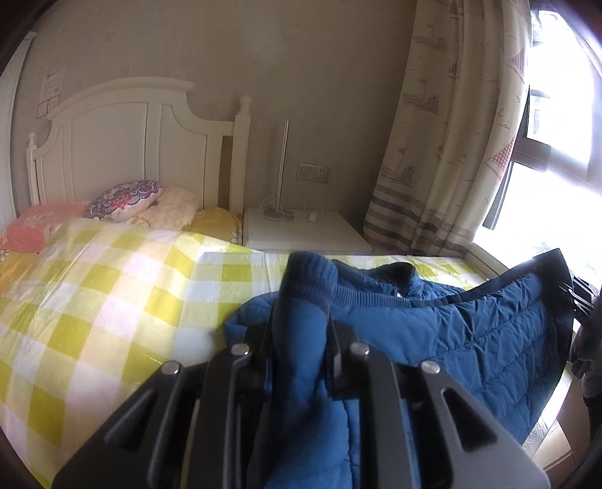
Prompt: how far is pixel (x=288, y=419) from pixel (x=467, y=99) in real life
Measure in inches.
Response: 38.7 inches

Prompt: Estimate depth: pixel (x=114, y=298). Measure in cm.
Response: 23.5 centimeters

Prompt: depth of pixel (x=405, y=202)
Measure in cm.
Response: 96.3 centimeters

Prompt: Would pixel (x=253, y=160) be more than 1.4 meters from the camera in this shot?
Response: nope

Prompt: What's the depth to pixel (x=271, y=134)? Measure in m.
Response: 1.032 meters

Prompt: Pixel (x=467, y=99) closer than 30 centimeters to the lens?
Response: nope

